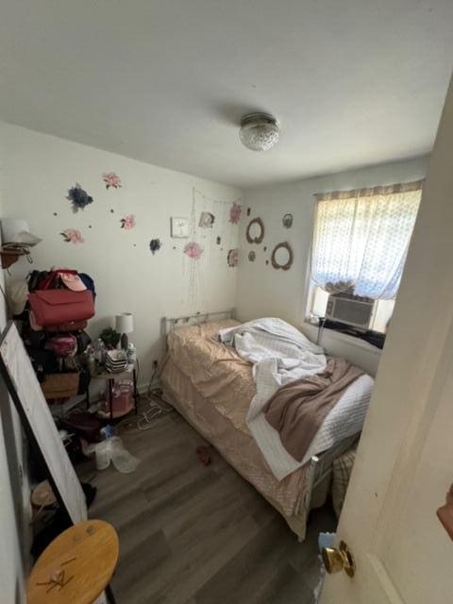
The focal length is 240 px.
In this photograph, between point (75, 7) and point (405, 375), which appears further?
point (75, 7)

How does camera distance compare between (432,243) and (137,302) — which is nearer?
(432,243)

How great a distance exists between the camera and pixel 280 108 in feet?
4.21

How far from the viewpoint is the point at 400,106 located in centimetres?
121

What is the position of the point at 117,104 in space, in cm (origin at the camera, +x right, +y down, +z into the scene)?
(-60, -109, 134)

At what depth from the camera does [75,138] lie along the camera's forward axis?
1868mm

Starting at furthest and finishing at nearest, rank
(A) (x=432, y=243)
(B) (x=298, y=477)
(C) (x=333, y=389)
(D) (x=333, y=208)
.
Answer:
1. (D) (x=333, y=208)
2. (C) (x=333, y=389)
3. (B) (x=298, y=477)
4. (A) (x=432, y=243)

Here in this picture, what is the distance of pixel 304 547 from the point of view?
4.71ft

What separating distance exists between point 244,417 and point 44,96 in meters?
2.30

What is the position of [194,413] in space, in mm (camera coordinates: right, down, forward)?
(-295, 1042, 2258)

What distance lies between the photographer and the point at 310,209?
2482 mm

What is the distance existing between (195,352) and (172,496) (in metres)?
1.07

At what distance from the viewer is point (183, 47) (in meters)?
0.94

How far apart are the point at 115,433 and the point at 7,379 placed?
137cm

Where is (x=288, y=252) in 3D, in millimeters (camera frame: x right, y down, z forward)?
(693, -555, 2715)

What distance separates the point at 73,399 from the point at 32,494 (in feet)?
2.80

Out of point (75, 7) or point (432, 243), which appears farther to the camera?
point (75, 7)

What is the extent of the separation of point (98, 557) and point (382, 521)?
1050 millimetres

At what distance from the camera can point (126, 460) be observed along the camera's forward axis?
193 cm

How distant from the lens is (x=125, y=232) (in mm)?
2328

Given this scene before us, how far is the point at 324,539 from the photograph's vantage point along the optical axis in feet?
3.43

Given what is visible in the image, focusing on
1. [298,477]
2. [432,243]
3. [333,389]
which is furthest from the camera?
[333,389]

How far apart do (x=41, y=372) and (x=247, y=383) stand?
148 cm
